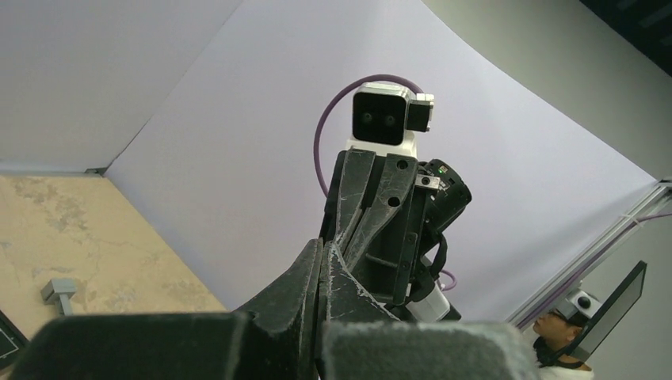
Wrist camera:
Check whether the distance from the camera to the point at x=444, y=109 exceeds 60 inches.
no
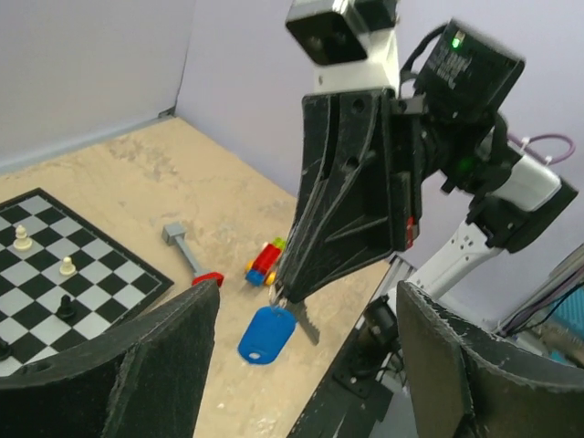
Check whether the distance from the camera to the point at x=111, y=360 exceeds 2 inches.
yes
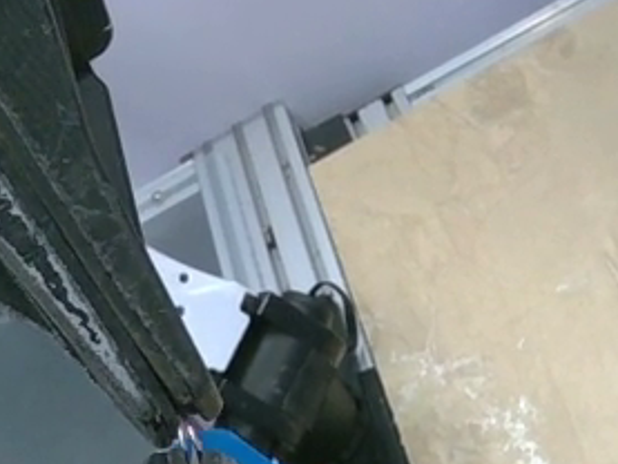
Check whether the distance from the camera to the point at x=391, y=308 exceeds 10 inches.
yes
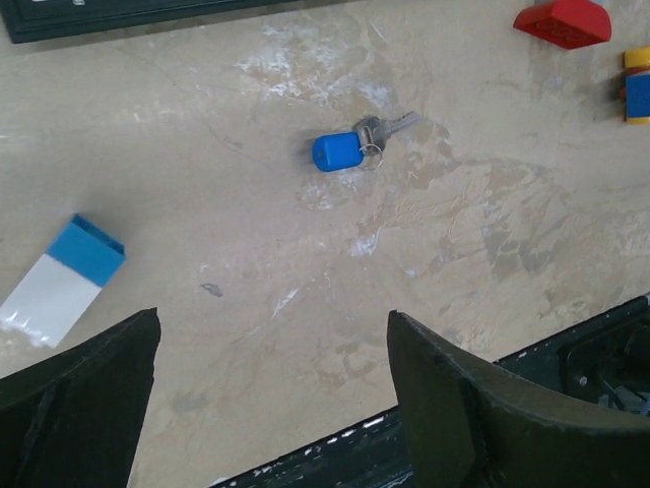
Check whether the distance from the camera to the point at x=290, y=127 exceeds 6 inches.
yes
